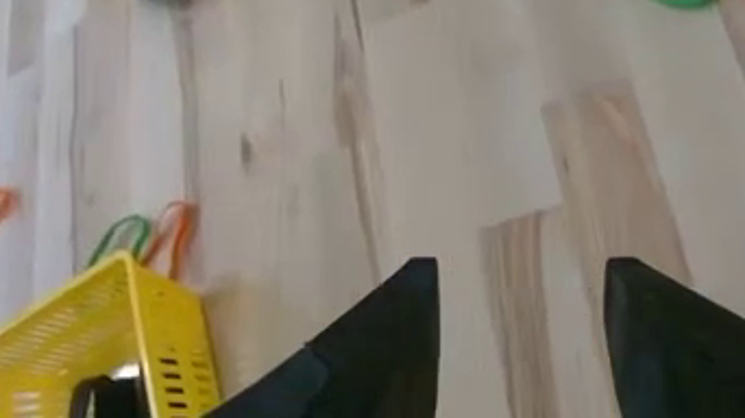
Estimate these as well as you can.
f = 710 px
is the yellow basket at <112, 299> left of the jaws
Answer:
Yes
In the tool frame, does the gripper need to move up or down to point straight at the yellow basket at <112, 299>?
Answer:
down
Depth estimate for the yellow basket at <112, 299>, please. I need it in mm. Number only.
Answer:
365
